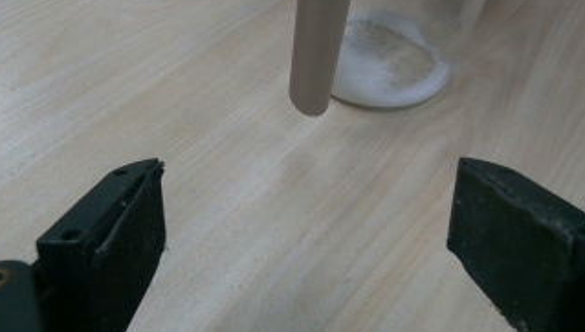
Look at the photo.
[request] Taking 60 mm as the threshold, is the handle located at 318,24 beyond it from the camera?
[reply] Yes.
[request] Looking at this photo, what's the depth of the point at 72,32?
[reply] Approx. 223 mm.
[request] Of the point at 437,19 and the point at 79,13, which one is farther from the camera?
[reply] The point at 79,13.
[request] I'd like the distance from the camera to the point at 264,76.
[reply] Approx. 208 mm.
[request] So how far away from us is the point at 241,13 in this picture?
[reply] Approx. 240 mm.
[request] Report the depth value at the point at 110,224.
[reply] Approx. 72 mm.
